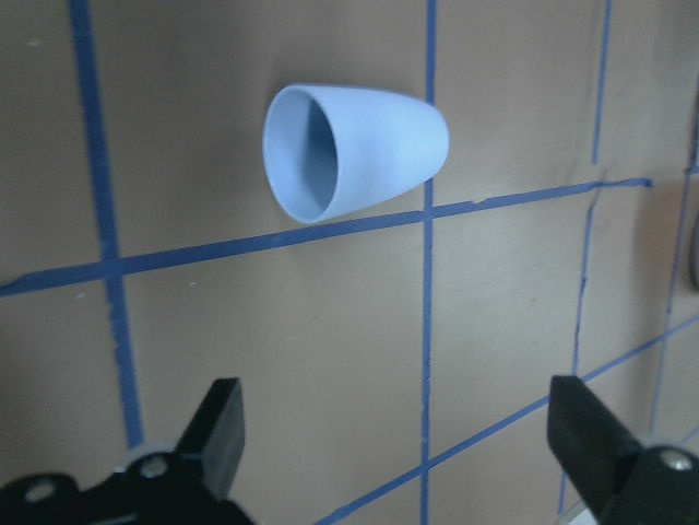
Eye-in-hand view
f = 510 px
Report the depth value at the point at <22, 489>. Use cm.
The camera is 9.1 centimeters from the point at <22, 489>.
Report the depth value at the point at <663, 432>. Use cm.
The camera is 82.3 centimeters from the point at <663, 432>.
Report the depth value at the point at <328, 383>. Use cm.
The camera is 38.7 centimeters from the point at <328, 383>.
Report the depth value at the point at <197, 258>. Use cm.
The camera is 30.9 centimeters from the point at <197, 258>.
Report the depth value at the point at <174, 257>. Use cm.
The camera is 30.0 centimeters from the point at <174, 257>.
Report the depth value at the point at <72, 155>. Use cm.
The camera is 26.0 centimeters from the point at <72, 155>.
